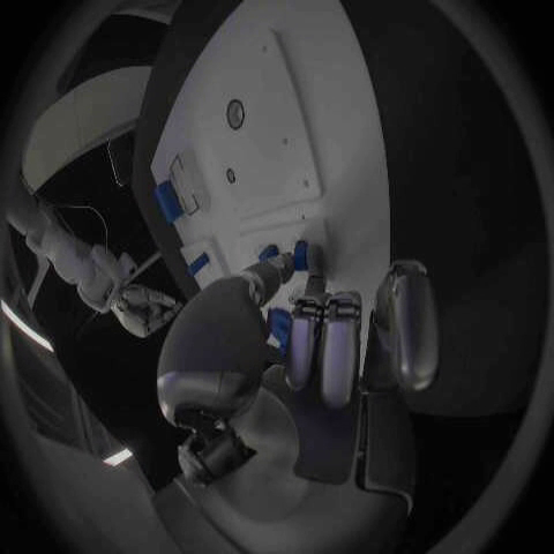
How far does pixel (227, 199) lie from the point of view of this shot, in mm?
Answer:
177 mm.
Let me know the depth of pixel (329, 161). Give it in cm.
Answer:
It's 10.5 cm away.
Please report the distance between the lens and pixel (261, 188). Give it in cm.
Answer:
Its depth is about 14.0 cm.
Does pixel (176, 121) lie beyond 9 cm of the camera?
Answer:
yes
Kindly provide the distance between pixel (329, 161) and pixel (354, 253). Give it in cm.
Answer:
roughly 6.8 cm
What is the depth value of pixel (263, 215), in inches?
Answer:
6.5 in, roughly.
